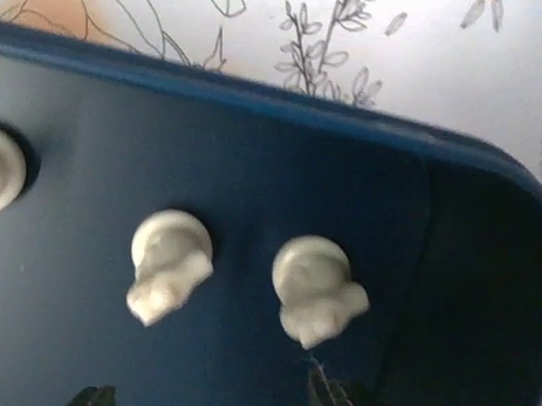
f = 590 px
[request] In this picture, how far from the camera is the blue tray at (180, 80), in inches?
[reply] 2.8 in
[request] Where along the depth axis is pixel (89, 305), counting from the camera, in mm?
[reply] 135 mm
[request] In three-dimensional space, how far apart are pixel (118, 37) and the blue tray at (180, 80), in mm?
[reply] 62 mm
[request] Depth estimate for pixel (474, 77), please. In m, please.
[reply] 0.136 m
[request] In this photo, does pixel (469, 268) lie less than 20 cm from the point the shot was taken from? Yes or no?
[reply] Yes
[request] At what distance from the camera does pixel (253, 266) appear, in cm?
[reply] 13.7 cm
